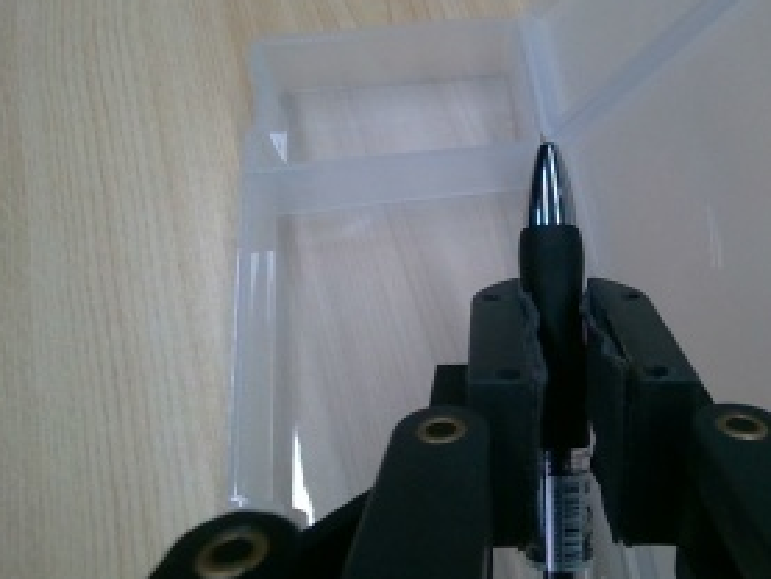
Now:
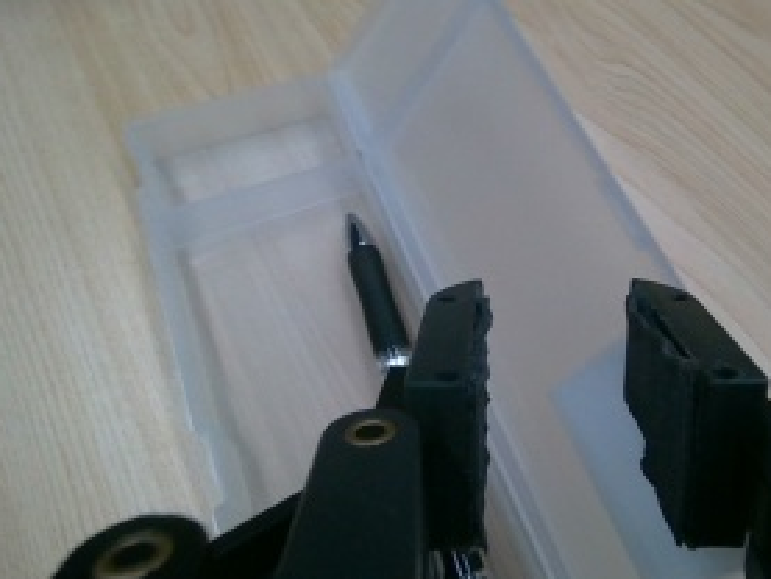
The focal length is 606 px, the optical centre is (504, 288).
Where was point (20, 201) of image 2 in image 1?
[121, 144]
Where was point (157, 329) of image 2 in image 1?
[255, 343]
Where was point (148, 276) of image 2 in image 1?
[255, 267]
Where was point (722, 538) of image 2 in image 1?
on the gripper
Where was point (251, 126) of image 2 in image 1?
[410, 79]
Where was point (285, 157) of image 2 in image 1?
[448, 126]
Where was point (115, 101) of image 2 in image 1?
[249, 28]
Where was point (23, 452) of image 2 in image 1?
[69, 485]
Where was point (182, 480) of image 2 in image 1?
hidden
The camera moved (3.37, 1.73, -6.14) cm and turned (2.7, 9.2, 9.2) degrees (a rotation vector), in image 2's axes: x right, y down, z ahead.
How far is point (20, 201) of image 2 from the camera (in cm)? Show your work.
In image 1: (121, 144)
Lens distortion: small
With the camera's turn undone = (121, 144) rotated by (-2.7, -9.2, -9.2) degrees = (-47, 236)
Disparity in x = -47 - 20 = -67 px
Pixels from centre = -47 - 504 = -551 px
Depth = (focal length * move right - pixels from centre * move ahead) / disparity = (606 * 3.37 - (-551) * (-6.14)) / (-67) = (2042.22 - 3383.14) / (-67) = -1340.92 / (-67) = 20.0 cm
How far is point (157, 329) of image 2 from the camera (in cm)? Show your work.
In image 1: (255, 343)
Lens distortion: small
With the camera's turn undone = (255, 343) rotated by (-2.7, -9.2, -9.2) degrees = (146, 429)
Disparity in y = 429 - 329 = 100 px
Pixels from centre = 429 - 288 = 141 px
Depth = (focal length * move down - pixels from centre * move ahead) / disparity = (606 * 1.73 - 141 * (-6.14)) / 100 = (1048.38 - (-865.74)) / 100 = 1914.12 / 100 = 19.1 cm
